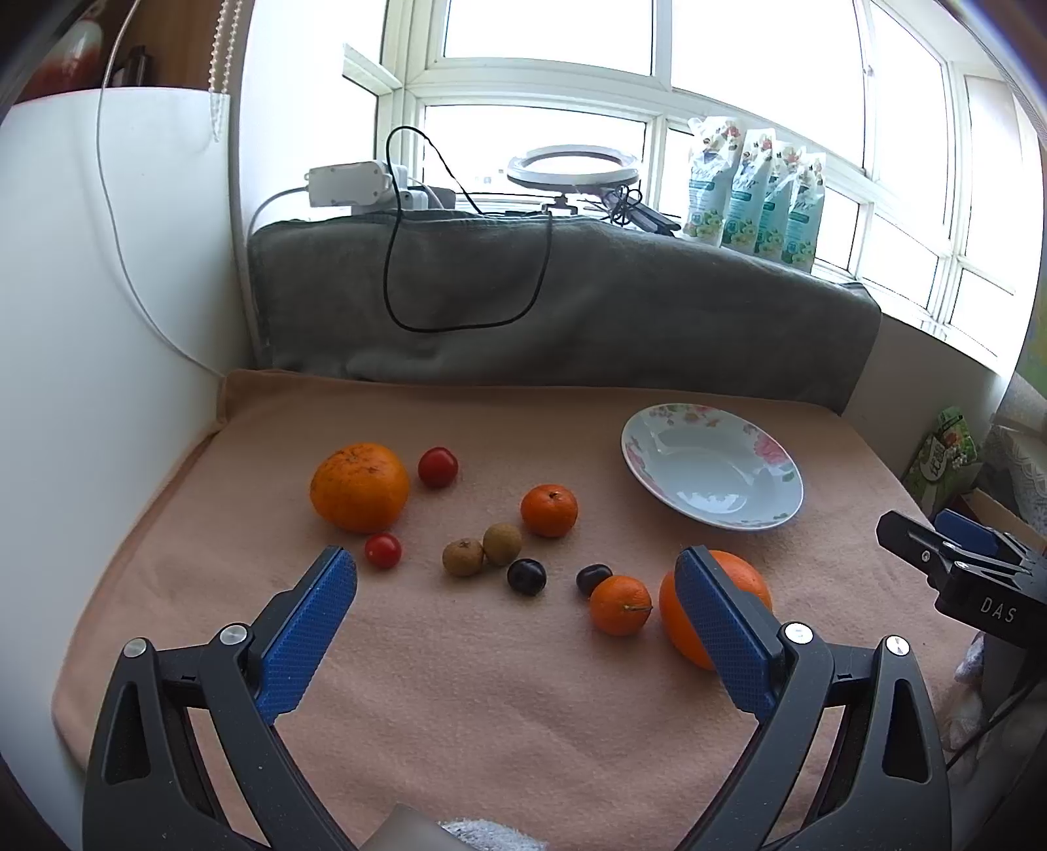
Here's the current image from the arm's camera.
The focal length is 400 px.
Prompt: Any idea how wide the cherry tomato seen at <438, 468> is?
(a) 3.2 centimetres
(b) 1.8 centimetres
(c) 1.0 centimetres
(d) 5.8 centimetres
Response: (a)

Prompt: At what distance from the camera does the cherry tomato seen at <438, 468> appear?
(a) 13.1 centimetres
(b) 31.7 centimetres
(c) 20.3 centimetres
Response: (b)

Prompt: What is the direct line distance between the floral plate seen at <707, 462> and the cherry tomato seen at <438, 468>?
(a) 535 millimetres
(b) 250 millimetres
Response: (b)

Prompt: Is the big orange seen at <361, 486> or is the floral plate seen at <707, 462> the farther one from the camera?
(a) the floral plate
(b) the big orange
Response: (a)

